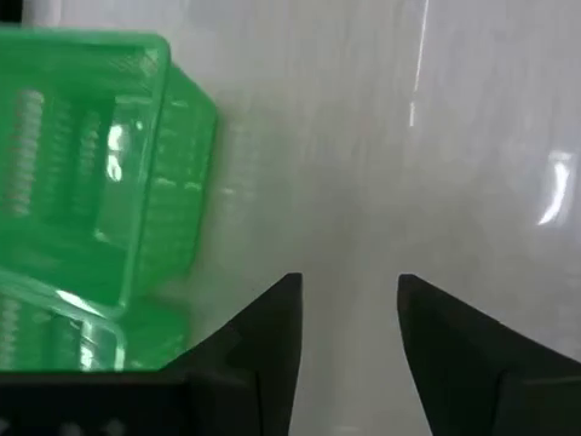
the point at <495, 293> depth estimate (centimetres): 16.3
depth offset the point at <22, 317> relative to the point at <312, 167> (centimetres): 7.1
lens-to-point at <358, 68> distance (centimetres): 18.6
sensor-to-point at <518, 337> distance (centimetres): 6.6
the point at <339, 114> ↔ the point at <312, 167> distance (centimetres): 2.9
distance between the point at <518, 337> and the point at <495, 293> (centimetres): 10.9
